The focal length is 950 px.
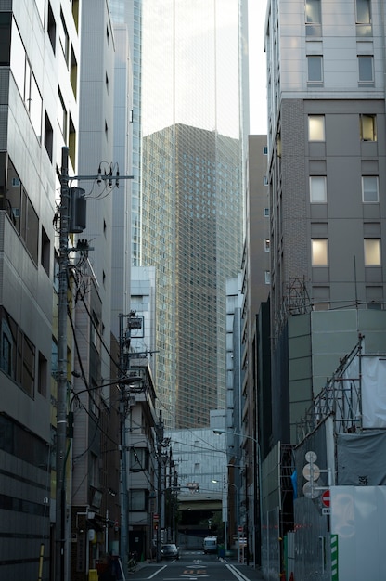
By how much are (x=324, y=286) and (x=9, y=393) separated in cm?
3244

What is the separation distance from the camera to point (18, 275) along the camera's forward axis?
26484 millimetres

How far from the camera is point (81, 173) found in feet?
184

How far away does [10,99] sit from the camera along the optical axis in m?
25.1

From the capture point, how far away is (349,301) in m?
54.2

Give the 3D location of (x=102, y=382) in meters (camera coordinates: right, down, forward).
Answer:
(-5.15, 5.25, 53.78)

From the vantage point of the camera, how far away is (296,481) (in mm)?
37438

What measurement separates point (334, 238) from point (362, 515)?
3357cm

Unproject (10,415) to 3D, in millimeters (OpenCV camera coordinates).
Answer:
(-4862, 3328, 25219)

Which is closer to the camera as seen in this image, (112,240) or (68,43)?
(68,43)

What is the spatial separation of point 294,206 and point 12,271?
32887 mm

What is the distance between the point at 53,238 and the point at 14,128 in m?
8.88

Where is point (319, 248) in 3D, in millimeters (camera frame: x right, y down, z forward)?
(7433, -2478, 55500)

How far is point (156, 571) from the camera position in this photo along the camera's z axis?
62875 millimetres

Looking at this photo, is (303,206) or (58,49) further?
(303,206)

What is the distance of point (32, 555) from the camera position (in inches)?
1144

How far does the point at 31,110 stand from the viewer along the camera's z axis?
29.3 metres

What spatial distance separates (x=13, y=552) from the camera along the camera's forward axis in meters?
25.9

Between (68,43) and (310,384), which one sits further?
(310,384)

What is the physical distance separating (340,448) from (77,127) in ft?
75.2

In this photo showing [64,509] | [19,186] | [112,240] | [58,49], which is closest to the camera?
[64,509]

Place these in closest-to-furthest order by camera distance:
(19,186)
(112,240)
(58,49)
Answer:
1. (19,186)
2. (58,49)
3. (112,240)

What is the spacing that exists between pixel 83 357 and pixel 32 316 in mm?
17010
